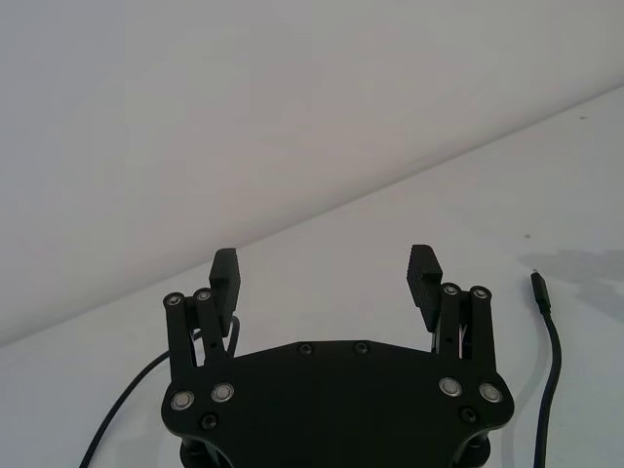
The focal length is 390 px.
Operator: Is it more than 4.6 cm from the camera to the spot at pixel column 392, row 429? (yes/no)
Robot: Yes.
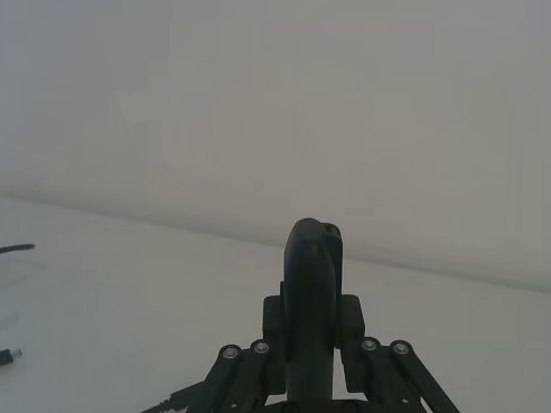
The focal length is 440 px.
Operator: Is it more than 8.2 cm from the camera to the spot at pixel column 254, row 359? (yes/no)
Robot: Yes.
